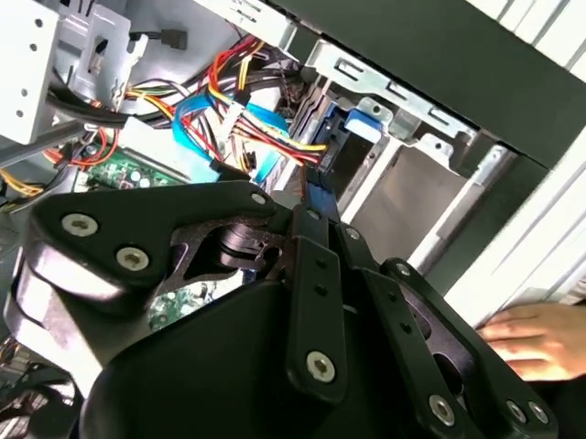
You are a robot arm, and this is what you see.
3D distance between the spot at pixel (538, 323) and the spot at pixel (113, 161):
45.9 centimeters.
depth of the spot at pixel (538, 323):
38.7 centimeters.
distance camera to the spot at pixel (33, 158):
32.2 centimeters.
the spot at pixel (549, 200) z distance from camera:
36.2 centimeters.
